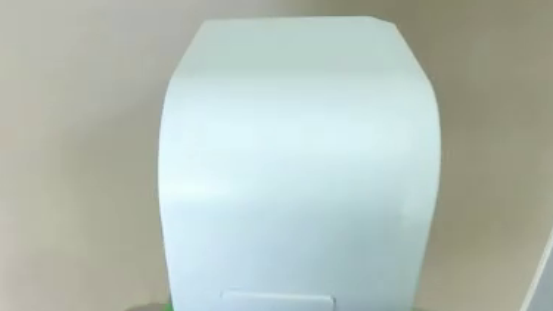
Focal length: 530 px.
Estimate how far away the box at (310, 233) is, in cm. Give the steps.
True span ≈ 4.8 cm
Endpoints: (162, 233), (428, 233)
Span in the image = 428 - 162 = 266 px
Depth = focal length × true span / span in the image = 530 × 4.8 / 266 = 9.6 cm
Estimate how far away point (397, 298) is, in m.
0.096
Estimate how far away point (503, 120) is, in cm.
23.3
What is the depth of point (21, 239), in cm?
30.1
